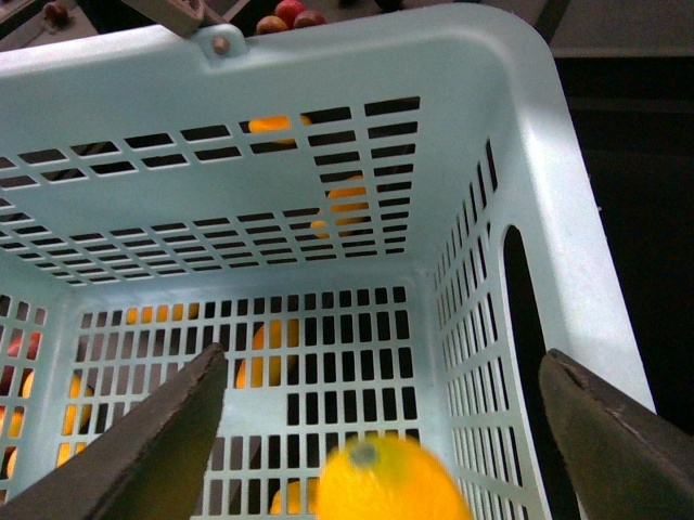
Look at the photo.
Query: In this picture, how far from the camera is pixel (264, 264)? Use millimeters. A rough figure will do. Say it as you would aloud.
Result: three hundred thirty-seven millimetres
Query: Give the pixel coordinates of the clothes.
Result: not in frame
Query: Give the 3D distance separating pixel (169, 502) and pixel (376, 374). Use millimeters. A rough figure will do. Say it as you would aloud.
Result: two hundred fifty-five millimetres
